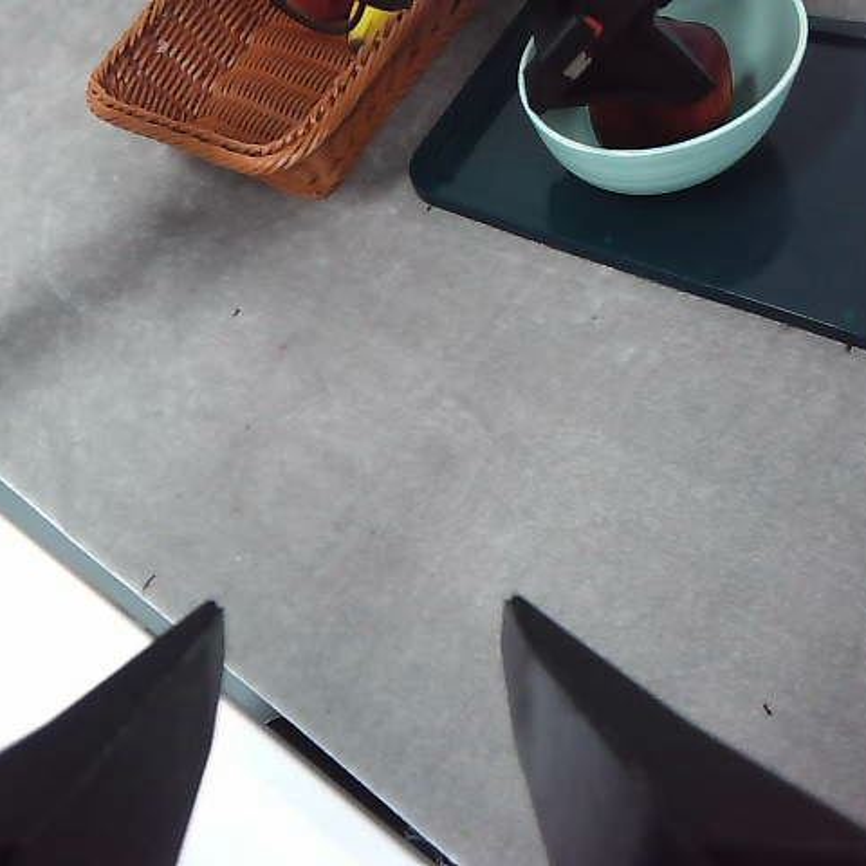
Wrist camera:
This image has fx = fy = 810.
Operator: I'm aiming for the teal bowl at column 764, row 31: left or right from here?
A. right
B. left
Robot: A
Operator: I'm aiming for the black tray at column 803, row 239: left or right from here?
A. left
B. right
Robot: B
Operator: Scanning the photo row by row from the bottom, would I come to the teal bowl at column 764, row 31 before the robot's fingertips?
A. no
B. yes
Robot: A
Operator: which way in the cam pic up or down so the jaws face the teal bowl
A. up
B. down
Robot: A
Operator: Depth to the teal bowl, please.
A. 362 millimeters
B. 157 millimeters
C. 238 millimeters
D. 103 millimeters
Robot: A
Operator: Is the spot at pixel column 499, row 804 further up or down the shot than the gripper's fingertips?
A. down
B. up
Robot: A
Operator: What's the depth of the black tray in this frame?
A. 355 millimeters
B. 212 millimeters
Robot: A
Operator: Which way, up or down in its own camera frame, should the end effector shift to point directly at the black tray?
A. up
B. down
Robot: A
